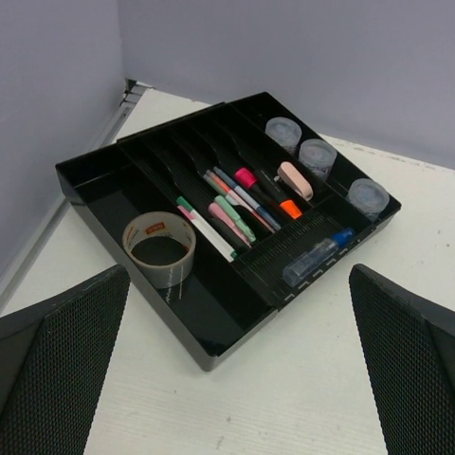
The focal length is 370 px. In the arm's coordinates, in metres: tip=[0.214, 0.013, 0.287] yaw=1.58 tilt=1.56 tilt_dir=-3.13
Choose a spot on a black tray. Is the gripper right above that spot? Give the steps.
Black tray: pixel (119, 182)
Spot straight below the gripper: (193, 441)
Offset right in the image ≈ -0.140 m
Offset up in the image ≈ 0.324 m
Image right, in the arm's axes = (cos(yaw), sin(yaw)) = (cos(1.58), sin(1.58)) = (-0.009, 1.000)
Image up, in the arm's axes = (-sin(yaw), cos(yaw)) = (-1.000, -0.009)
Move = offset right * image right + offset up * image up = -0.140 * (-0.009, 1.000) + 0.324 * (-1.000, -0.009) = (-0.323, -0.143) m
New position = tip + move = (0.214, 0.013) + (-0.323, -0.143) = (-0.109, -0.130) m
Distance to move = sqrt((-0.323)^2 + (-0.143)^2) = 0.353 m
Lined up (within 0.02 m)? 0.353 >= 0.02, so no
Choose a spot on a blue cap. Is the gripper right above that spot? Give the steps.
Blue cap: pixel (345, 236)
Spot straight below the gripper: (193, 441)
Offset right in the image ≈ 0.183 m
Offset up in the image ≈ 0.255 m
Image right, in the arm's axes = (cos(yaw), sin(yaw)) = (cos(1.58), sin(1.58)) = (-0.009, 1.000)
Image up, in the arm's axes = (-sin(yaw), cos(yaw)) = (-1.000, -0.009)
Move = offset right * image right + offset up * image up = 0.183 * (-0.009, 1.000) + 0.255 * (-1.000, -0.009) = (-0.257, 0.181) m
New position = tip + move = (0.214, 0.013) + (-0.257, 0.181) = (-0.043, 0.194) m
Distance to move = sqrt((-0.257)^2 + 0.181^2) = 0.314 m
Lined up (within 0.02 m)? 0.314 >= 0.02, so no
